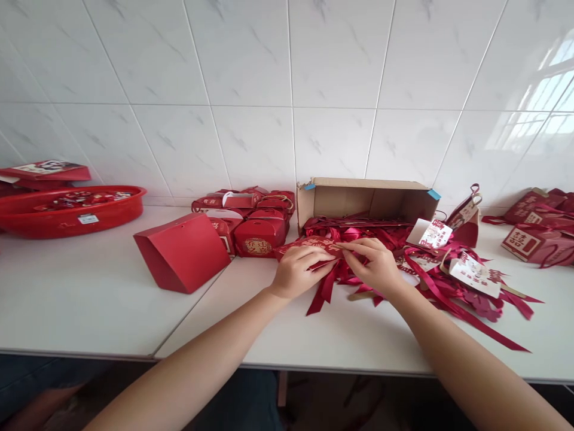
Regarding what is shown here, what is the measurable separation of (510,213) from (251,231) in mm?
958

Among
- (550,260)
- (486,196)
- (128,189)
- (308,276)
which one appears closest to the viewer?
(308,276)

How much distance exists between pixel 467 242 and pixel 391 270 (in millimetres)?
381

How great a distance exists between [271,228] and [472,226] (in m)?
0.515

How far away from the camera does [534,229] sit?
35.2 centimetres

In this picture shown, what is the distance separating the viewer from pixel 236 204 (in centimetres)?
62.4

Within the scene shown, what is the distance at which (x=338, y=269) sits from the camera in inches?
15.07

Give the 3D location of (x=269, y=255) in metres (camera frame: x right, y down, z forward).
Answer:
(-0.039, 0.125, 0.465)

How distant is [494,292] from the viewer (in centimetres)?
28.7

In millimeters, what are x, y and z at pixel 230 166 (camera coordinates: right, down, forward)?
(-197, -236, 739)

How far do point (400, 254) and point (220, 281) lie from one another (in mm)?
394

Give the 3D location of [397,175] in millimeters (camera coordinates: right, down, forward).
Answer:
(393, -188, 616)

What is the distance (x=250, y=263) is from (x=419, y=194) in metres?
0.501

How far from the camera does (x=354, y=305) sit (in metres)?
0.315

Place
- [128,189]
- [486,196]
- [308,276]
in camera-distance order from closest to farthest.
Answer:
[308,276]
[486,196]
[128,189]

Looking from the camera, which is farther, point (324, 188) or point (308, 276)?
point (324, 188)

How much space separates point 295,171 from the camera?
0.695 metres

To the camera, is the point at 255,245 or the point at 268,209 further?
the point at 268,209

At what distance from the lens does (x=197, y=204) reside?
0.650 metres

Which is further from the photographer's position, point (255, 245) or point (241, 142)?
point (241, 142)

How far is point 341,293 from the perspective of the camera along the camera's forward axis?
0.341 meters

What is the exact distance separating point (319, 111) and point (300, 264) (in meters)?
0.591

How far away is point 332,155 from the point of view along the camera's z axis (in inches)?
24.70
